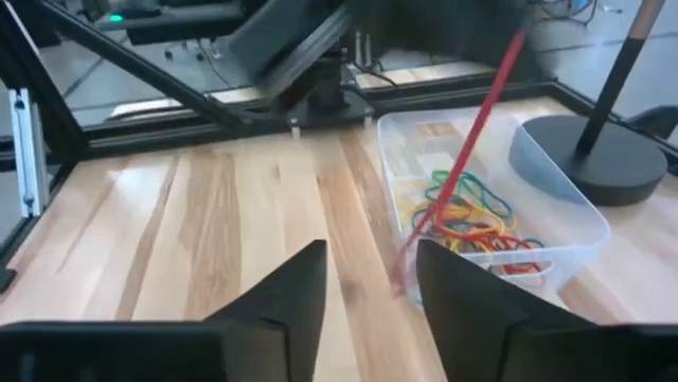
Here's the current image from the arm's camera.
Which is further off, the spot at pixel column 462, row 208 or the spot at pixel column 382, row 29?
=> spot at pixel column 462, row 208
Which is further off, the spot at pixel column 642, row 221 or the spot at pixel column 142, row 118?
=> spot at pixel column 142, row 118
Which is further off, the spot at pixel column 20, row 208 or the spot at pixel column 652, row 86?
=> spot at pixel column 652, row 86
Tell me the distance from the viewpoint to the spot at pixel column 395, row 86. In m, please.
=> 0.576
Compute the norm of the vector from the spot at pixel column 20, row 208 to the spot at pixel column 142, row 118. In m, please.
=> 0.197
